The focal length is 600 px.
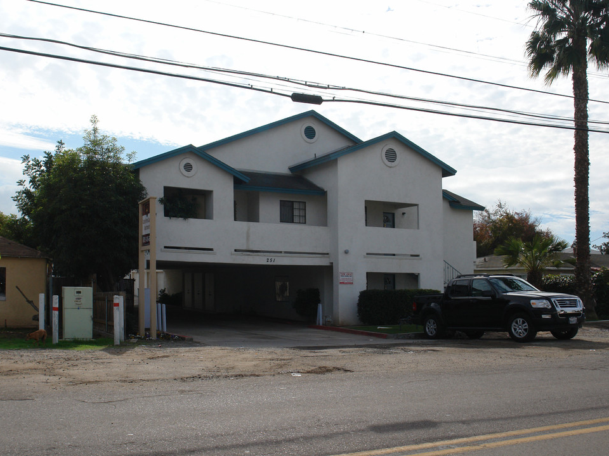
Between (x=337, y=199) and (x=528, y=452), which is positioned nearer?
(x=528, y=452)

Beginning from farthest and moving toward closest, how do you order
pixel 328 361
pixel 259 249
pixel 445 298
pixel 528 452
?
pixel 259 249 > pixel 445 298 > pixel 328 361 > pixel 528 452

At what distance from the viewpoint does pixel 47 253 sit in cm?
2062

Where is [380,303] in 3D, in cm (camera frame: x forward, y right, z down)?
(2232, 285, 283)

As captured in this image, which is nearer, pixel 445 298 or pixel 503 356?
pixel 503 356

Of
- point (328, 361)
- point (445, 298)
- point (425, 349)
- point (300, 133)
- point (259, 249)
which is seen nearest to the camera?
point (328, 361)

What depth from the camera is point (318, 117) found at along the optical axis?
27610 millimetres

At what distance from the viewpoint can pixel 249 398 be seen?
802cm

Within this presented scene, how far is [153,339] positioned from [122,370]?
5866 mm

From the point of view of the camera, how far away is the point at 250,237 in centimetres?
2201

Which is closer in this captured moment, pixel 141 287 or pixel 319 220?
pixel 141 287

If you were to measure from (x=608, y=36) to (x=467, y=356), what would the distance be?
57.2 ft

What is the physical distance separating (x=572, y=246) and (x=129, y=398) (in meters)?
56.3

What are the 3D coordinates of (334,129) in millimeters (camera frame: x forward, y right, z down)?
(28111, 1417, -4641)

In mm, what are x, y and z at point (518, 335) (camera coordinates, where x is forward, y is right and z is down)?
(15709, 5626, 2841)

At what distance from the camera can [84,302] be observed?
1580cm

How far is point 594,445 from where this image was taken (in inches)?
230

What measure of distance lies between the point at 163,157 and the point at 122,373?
11739 mm

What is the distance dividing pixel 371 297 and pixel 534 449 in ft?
55.2

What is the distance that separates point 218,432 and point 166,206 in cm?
1555

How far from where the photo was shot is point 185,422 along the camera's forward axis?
653cm

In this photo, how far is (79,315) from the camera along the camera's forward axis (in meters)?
15.7

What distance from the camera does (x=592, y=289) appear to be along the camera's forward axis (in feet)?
81.3
